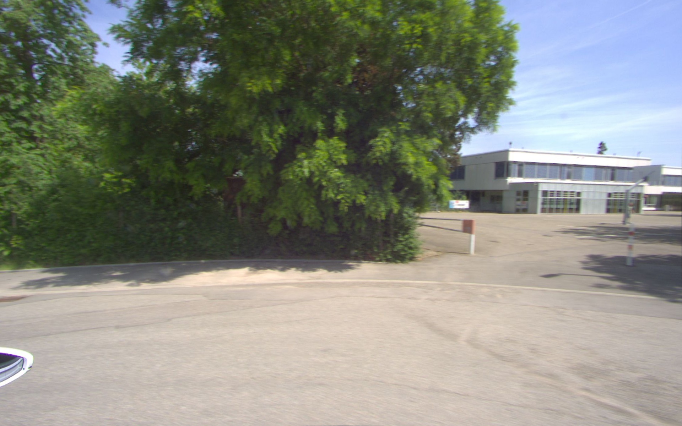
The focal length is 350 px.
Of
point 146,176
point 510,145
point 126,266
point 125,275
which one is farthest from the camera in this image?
point 510,145

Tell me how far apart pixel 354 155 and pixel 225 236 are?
4386mm

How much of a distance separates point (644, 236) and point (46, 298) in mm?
22017

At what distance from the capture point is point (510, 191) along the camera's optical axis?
45372mm

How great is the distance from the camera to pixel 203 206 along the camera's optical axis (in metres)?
9.85

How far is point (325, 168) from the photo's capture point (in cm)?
878

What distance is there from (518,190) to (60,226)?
151 ft

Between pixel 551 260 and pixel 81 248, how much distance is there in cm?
1267

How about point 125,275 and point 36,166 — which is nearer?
point 125,275

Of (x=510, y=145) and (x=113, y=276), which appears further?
(x=510, y=145)

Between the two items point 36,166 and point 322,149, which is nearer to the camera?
point 322,149

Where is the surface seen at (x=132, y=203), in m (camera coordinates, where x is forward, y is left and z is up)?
(9.39, 5.63, 0.41)

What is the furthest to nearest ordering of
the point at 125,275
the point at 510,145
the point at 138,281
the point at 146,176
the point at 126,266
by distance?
the point at 510,145
the point at 146,176
the point at 126,266
the point at 125,275
the point at 138,281

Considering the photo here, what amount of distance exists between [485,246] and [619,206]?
4479 cm

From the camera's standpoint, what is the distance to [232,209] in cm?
992

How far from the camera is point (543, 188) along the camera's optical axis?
135 ft

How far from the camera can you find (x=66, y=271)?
8420 millimetres

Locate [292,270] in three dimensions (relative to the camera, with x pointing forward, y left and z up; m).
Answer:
(8.68, 1.20, -1.23)

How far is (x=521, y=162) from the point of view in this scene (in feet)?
151

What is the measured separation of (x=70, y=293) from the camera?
6.73 metres

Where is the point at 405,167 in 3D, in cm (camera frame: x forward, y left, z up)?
(950, -174, 137)

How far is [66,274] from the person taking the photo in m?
8.22

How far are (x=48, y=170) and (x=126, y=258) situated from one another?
3847 millimetres
